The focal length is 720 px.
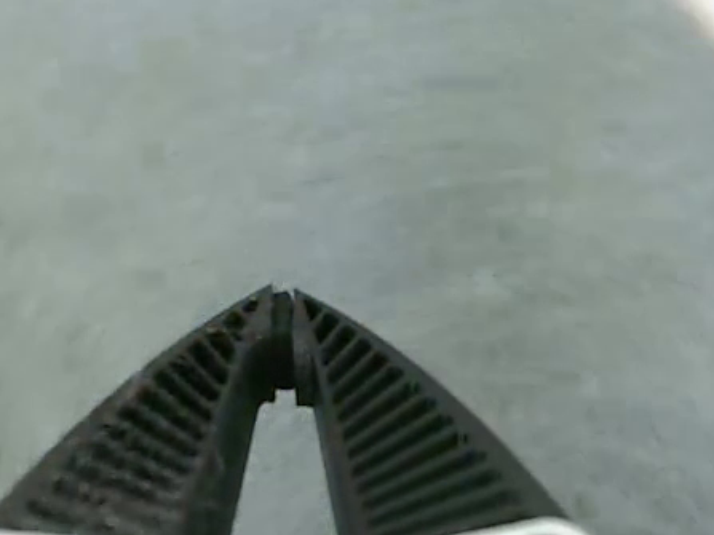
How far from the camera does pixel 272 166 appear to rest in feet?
0.991

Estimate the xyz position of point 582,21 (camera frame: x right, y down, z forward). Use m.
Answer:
(0.109, -0.120, 0.356)

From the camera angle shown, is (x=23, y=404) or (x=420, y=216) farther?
(x=420, y=216)

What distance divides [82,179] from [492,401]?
7.24 inches

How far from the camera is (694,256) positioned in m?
0.319

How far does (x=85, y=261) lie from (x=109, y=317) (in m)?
0.025

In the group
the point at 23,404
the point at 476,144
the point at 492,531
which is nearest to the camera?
the point at 492,531

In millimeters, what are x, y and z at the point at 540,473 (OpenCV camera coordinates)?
(67, 76, 277)

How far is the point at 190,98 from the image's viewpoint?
307 millimetres

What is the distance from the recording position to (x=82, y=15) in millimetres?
313

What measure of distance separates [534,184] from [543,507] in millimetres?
248

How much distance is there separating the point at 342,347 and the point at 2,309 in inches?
7.53

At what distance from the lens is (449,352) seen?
286 millimetres

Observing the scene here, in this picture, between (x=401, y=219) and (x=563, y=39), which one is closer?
(x=401, y=219)

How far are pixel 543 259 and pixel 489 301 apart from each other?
3.1 cm

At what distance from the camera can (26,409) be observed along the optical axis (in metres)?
0.253

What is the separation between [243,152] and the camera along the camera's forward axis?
0.991ft

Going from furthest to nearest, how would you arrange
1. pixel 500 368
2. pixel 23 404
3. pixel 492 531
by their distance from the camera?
1. pixel 500 368
2. pixel 23 404
3. pixel 492 531

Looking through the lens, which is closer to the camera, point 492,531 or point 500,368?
point 492,531

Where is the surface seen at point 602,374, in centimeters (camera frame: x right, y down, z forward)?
(9.6, 4.2, 29.4)

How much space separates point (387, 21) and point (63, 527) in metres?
0.299

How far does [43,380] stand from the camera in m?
0.257

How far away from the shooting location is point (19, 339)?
26.1cm
